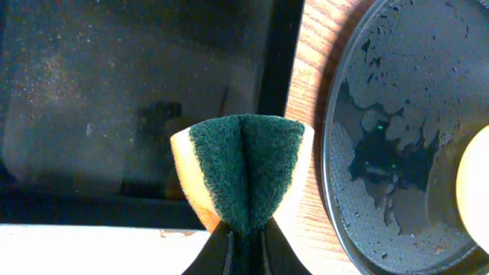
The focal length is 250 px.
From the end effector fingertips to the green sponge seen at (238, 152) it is 2.9 cm.
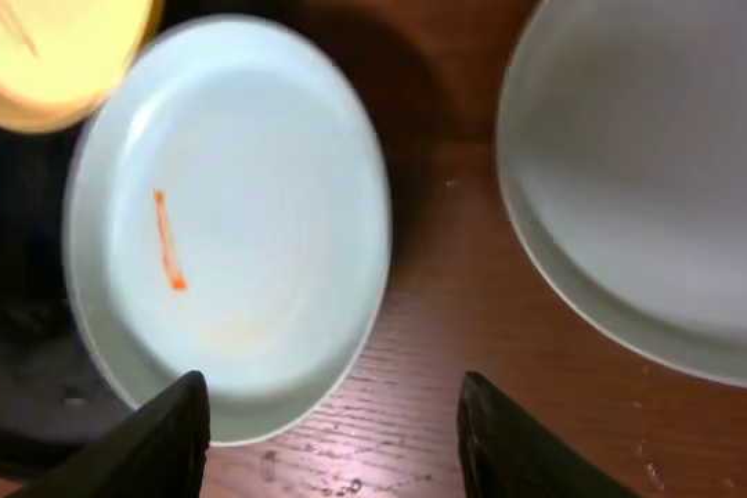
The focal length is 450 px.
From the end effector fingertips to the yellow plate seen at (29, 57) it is 26.0 cm.
